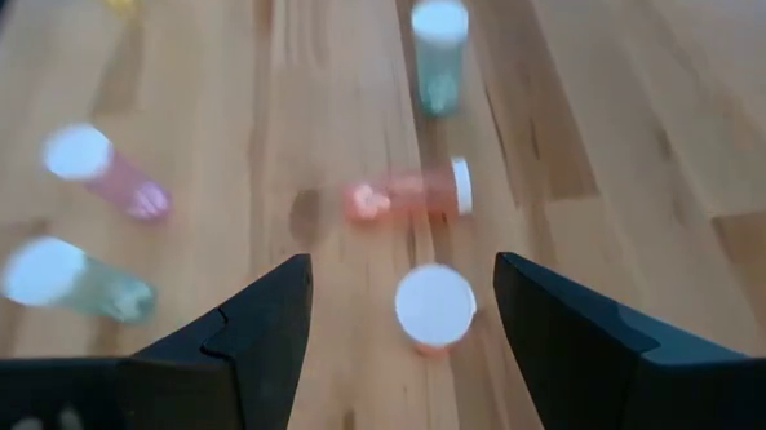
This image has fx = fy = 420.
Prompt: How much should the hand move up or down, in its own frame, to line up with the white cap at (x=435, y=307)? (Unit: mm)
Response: 27 millimetres down

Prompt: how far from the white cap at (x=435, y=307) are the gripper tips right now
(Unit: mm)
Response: About 37 millimetres

